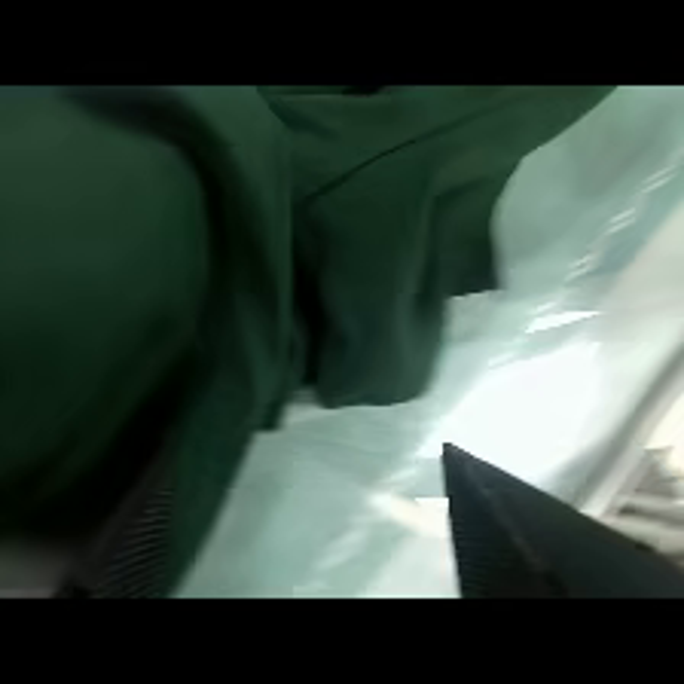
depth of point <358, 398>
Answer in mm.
281 millimeters.

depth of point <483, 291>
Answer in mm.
295 millimeters.

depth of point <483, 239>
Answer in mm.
282 millimeters.

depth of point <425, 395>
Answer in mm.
297 millimeters.

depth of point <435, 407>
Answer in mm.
298 millimeters.

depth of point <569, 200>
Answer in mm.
335 millimeters.

